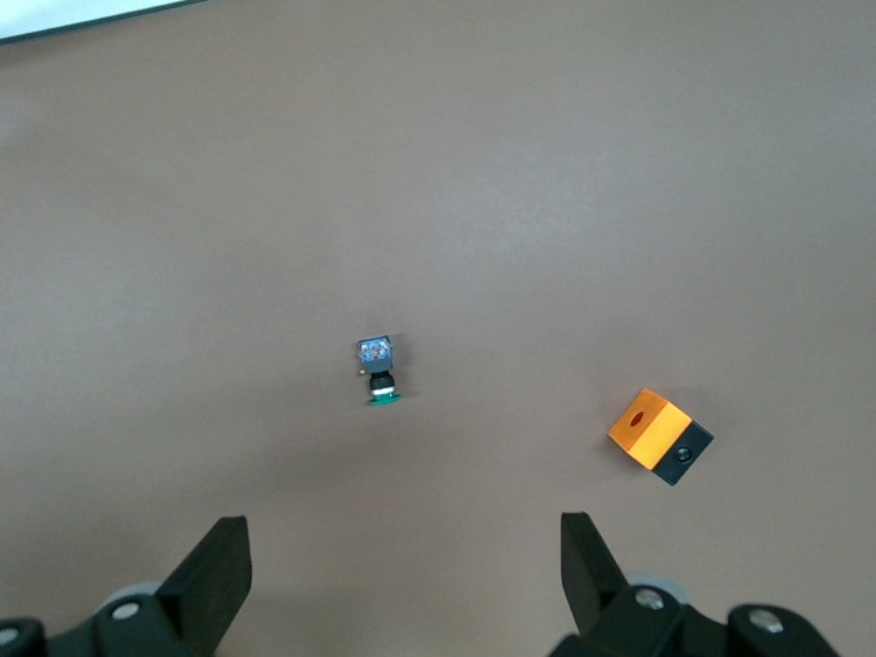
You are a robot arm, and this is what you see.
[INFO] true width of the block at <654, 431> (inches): 3.7
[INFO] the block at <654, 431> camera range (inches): 22.3
